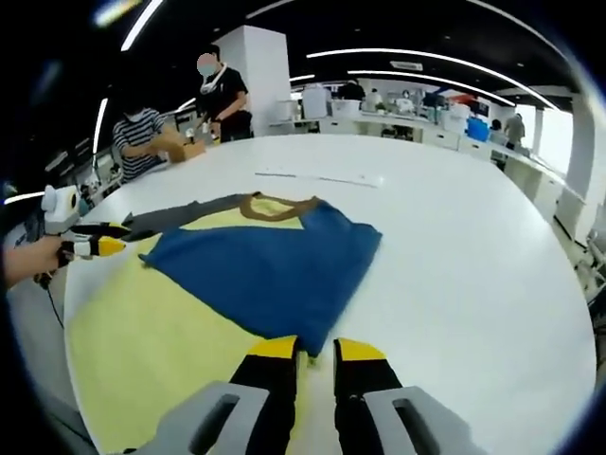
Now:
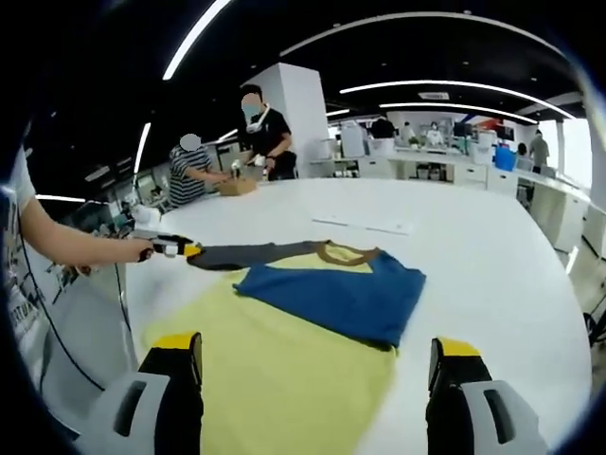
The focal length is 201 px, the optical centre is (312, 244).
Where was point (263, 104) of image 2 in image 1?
[220, 64]
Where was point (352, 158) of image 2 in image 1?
[313, 119]
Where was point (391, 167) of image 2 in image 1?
[354, 129]
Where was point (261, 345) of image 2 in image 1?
[151, 338]
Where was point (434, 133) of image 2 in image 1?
[404, 100]
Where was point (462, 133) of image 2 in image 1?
[433, 103]
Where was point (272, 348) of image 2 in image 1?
[161, 343]
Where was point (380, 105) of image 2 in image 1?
[348, 72]
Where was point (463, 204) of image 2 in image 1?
[435, 159]
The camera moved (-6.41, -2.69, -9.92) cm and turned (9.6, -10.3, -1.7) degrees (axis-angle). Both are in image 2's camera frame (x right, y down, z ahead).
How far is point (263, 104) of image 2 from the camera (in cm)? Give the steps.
Match in image 1: (220, 64)
Lens distortion: too large to triangulate
Estimated depth ≈ 134.6 cm
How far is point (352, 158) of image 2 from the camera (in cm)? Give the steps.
Match in image 1: (313, 119)
Lens distortion: too large to triangulate
Estimated depth ≈ 234.2 cm
